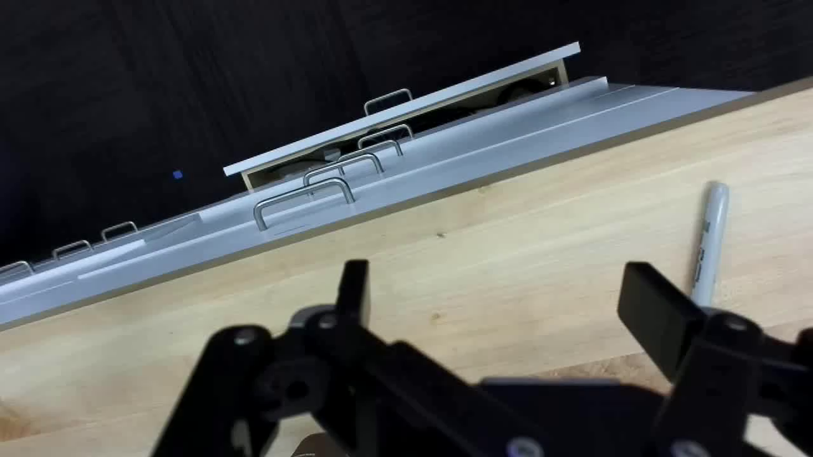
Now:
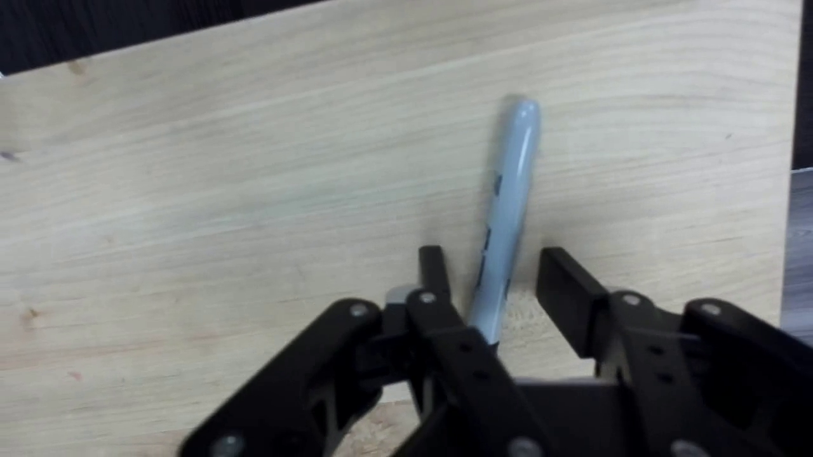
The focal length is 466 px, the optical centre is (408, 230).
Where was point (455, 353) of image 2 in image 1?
on the gripper
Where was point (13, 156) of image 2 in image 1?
[442, 235]
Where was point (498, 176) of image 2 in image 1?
[707, 222]
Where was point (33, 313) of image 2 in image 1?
[437, 316]
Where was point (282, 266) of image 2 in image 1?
[579, 279]
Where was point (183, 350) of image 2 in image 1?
[518, 330]
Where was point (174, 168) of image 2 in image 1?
[525, 233]
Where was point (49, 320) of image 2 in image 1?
[445, 319]
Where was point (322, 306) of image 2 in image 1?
[603, 298]
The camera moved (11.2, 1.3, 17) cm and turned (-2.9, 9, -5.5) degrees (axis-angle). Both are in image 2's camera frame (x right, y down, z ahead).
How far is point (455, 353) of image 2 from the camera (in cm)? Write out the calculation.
Match in image 1: it moves with the camera, so can't triangulate
Depth by eye: about 9.5 cm
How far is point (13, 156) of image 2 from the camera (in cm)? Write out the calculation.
Match in image 1: (442, 235)
Lens distortion: small
Without the rotation = (442, 235) rotated by (2.9, -9, 5.5) degrees = (369, 211)
Disparity in x = 369 - 13 = 356 px
Pixels from centre = 369 - 408 = -39 px
Depth = (focal length * move right - pixels from centre * move ahead) / disparity = (466 * 11.2 - (-39) * 17) / 356 = (5219.2 - (-663)) / 356 = 5882.2 / 356 = 16.5 cm
